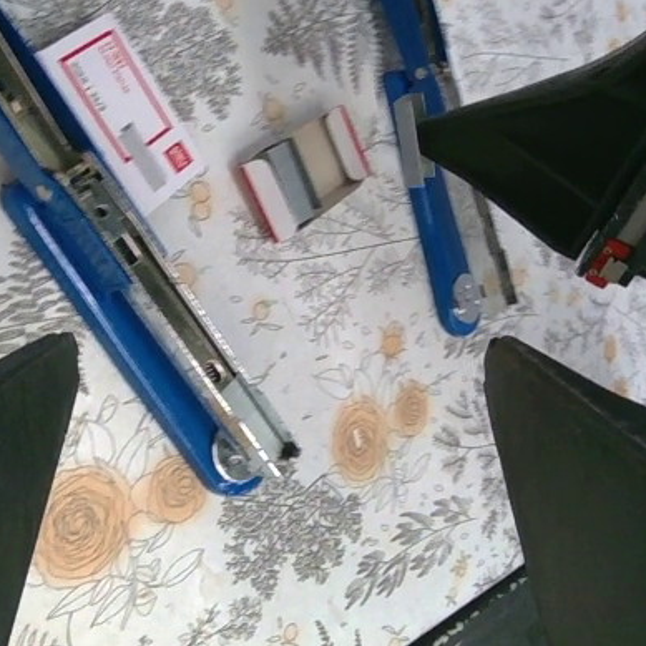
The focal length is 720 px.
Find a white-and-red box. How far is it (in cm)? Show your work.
Location: (100, 75)
Edge pixels: (73, 32), (175, 191)
Apparent span = √((175 - 73)² + (191 - 32)²) = 189 px
Actual span ≈ 6.7 cm
Distance from the camera = focal length × actual span / apparent span = 720 × 6.7 / 189 = 25.5 cm
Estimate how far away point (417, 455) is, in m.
0.377
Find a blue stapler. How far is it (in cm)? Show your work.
Location: (419, 85)
Edge pixels: (387, 97), (453, 80)
Apparent span = √((453 - 387)² + (97 - 80)²) = 68 px
Actual span ≈ 3.6 cm
Distance from the camera = focal length × actual span / apparent span = 720 × 3.6 / 68 = 38.1 cm
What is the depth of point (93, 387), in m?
0.257
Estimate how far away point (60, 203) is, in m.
0.228
